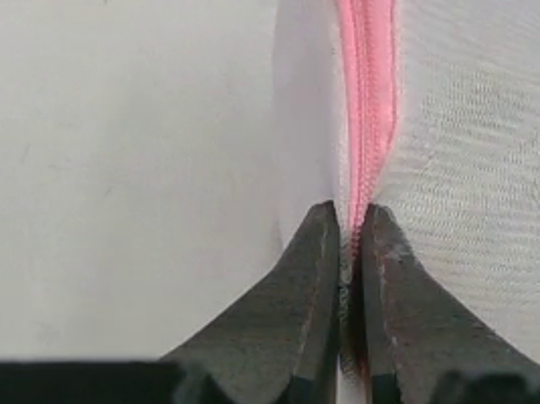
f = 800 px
**Question:** How far into the scene is the point at x=450, y=269, counting from the camera? Answer in centimetres. Number only.
**Answer:** 15.5

**Question:** What depth would a depth sensor at the camera report for the point at x=185, y=245? Answer in centimetres. Number only.
**Answer:** 36.4

**Question:** What is the distance between the camera and the point at x=63, y=124? Answer in centimetres. Number only.
**Answer:** 38.1

**Question:** What's the z-distance of the point at x=134, y=279 from the camera? Answer in centimetres. Number only.
**Answer:** 36.2

